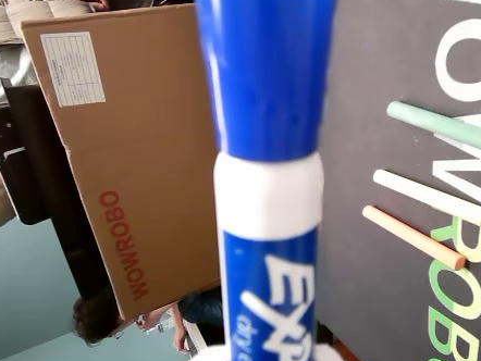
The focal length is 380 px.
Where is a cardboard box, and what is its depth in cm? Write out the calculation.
Pixel: (126, 160)
Edges: (108, 11), (155, 308)
Size in the image = sqrt((155 - 108)**2 + (308 - 11)**2) = 301 px
Actual size ~ 37.9 cm
Depth = focal length * actual size / size in the image = 380 * 37.9 / 301 = 47.8 cm
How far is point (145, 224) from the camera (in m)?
0.50
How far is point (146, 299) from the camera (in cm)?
51.9
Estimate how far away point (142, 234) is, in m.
0.50
